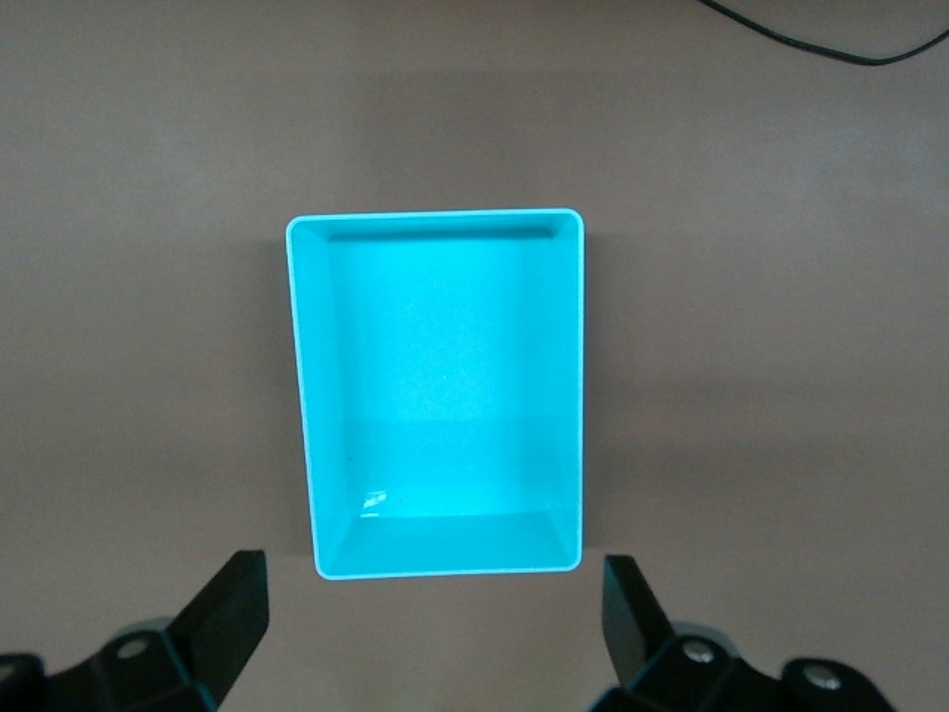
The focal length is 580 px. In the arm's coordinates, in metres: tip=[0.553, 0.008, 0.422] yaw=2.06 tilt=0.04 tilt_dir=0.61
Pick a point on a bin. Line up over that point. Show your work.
Bin: at (304, 387)
Spot straight below the gripper: (461, 352)
Error right in the image: about -0.131 m
Error up in the image: about -0.013 m
Image right, in the arm's axes = (cos(yaw), sin(yaw)) = (cos(2.06), sin(2.06)) = (-0.470, 0.883)
Image up, in the arm's axes = (-sin(yaw), cos(yaw)) = (-0.883, -0.470)
Move = error right * image right + error up * image up = -0.131 * (-0.470, 0.883) + (-0.013) * (-0.883, -0.470) = (0.073, -0.110) m
Target = tip + move = (0.553, 0.008) + (0.073, -0.110) = (0.626, -0.102) m
Distance to move = sqrt(0.073^2 + (-0.110)^2) = 0.132 m
Lined up before the move (within 0.02 m)? 0.132 >= 0.02, so no
